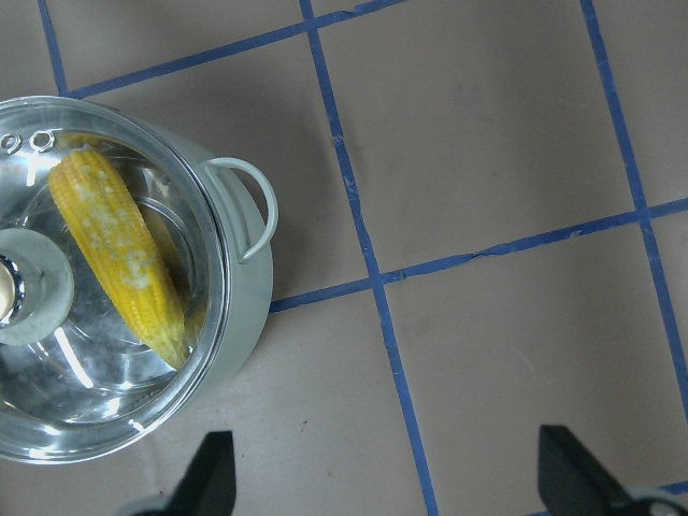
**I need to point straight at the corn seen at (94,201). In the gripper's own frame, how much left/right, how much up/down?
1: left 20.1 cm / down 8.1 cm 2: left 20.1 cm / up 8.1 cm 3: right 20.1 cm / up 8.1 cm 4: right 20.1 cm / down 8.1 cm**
2

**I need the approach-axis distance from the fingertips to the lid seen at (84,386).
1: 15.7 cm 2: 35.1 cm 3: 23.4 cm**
3

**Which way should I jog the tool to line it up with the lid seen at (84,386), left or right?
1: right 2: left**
2

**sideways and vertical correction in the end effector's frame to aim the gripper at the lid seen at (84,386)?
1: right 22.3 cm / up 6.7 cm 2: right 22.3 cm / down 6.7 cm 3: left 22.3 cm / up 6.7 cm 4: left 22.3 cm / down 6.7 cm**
4

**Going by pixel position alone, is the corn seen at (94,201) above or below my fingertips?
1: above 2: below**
1

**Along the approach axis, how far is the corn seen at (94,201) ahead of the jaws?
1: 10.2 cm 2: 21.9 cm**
2

